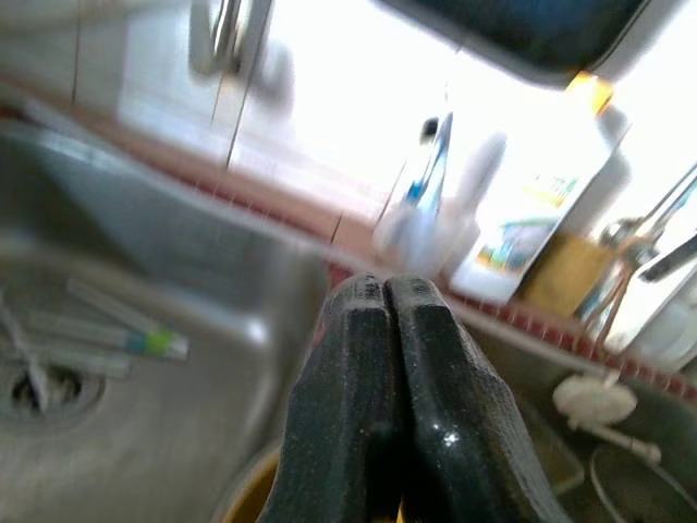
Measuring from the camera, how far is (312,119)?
0.477 metres

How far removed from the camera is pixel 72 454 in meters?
0.344

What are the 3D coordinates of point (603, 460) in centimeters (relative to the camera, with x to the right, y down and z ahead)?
(28.4, 22.9, 47.8)

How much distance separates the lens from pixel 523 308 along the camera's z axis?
19.01 inches

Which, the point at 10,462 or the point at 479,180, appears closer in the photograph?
the point at 10,462

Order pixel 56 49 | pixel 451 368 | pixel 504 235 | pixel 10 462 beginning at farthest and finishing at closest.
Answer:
pixel 56 49, pixel 504 235, pixel 10 462, pixel 451 368

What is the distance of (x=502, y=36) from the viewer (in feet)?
1.274

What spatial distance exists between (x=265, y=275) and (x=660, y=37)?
0.442 meters

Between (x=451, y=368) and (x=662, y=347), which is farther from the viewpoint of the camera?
(x=662, y=347)

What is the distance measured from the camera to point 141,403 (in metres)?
0.397

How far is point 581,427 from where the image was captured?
0.485 metres

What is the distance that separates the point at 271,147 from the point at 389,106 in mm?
139

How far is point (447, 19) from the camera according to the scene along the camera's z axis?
0.390 m

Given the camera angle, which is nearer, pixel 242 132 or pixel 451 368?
pixel 451 368

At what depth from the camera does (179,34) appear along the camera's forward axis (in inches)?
17.82

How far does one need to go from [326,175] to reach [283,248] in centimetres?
11.3

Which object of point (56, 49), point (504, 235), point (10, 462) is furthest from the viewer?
point (56, 49)

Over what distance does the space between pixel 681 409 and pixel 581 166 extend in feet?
1.002

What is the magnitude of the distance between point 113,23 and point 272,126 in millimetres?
191

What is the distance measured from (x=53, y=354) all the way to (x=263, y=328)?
19.5 cm

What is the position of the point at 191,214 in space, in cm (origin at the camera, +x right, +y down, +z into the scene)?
(-15.9, -4.0, 44.4)

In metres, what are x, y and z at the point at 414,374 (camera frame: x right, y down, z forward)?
(0.010, 0.017, 0.062)

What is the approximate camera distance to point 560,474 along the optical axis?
1.391 feet
